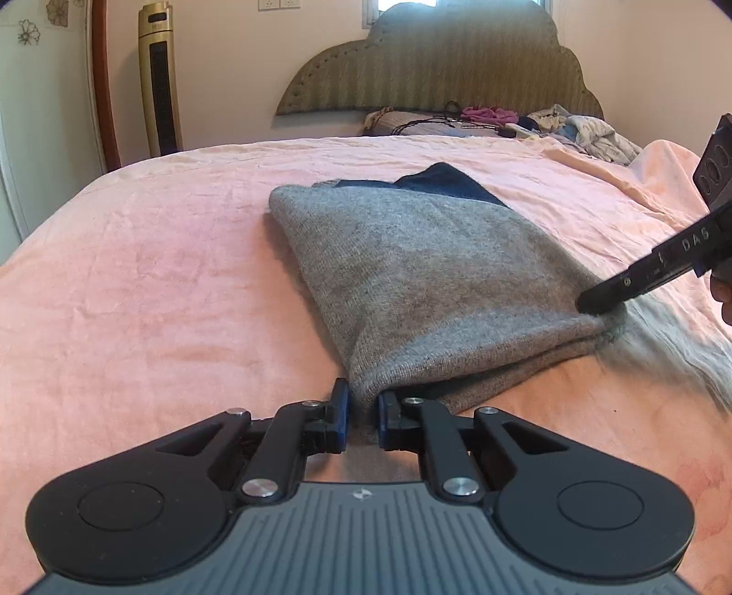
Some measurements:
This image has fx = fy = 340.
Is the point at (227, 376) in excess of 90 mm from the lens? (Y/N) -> Y
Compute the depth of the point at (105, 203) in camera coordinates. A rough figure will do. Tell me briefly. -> Looks like 372 mm.
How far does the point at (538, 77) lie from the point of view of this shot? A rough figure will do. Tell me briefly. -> Around 1295 mm.
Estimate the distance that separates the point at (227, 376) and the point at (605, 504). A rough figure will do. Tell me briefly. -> That's roughly 165 mm.
